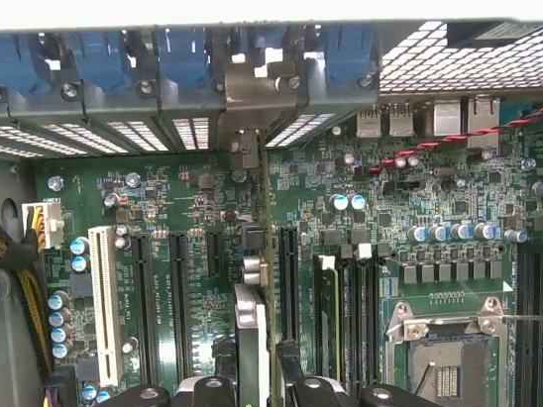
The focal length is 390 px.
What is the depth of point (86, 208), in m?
0.21
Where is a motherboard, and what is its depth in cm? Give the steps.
Pixel: (391, 278)
Endpoints: (45, 273), (539, 281)
Span in the image = √((539 − 45)² + (281 − 273)²) = 494 px
Actual span ≈ 28.8 cm
Distance from the camera = focal length × actual span ÷ span in the image = 390 × 28.8 ÷ 494 = 22.7 cm
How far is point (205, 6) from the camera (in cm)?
6.7
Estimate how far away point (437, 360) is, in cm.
23.2
